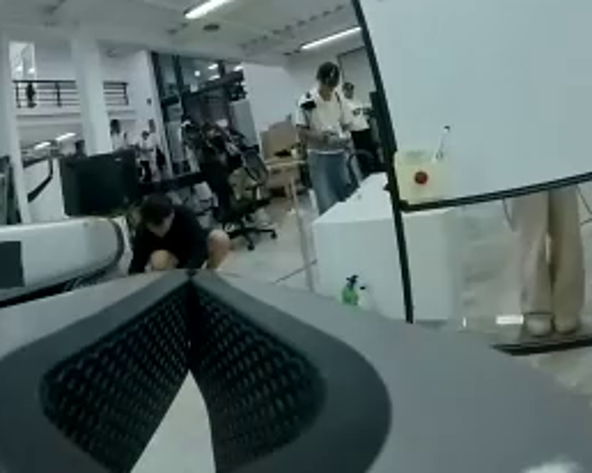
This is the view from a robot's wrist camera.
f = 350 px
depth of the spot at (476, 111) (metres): 0.79
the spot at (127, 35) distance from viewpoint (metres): 2.98
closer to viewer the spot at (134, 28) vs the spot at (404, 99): spot at (404, 99)
